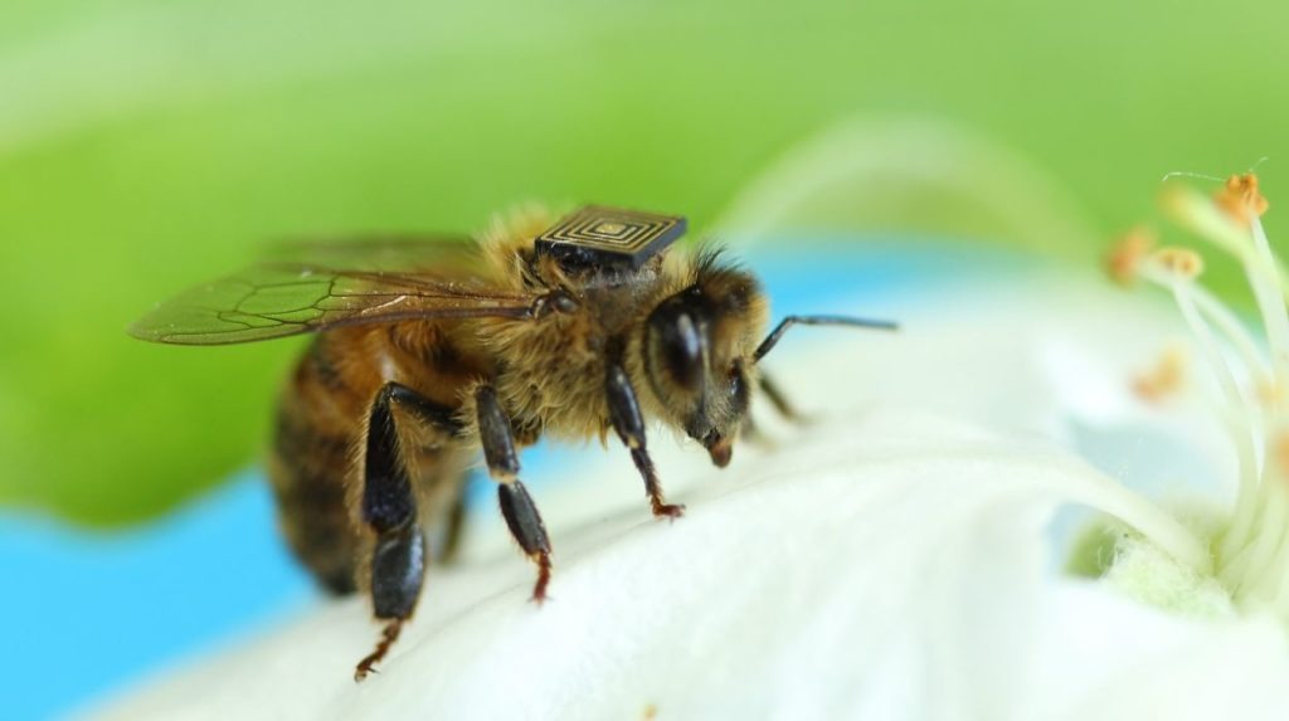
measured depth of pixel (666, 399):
0.044 meters.
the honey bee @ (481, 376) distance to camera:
0.046 meters.
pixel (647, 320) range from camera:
0.044 meters.
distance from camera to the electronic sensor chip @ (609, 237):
0.045 meters.
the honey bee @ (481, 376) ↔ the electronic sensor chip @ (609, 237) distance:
0.004 meters.
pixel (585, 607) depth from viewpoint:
0.042 meters.
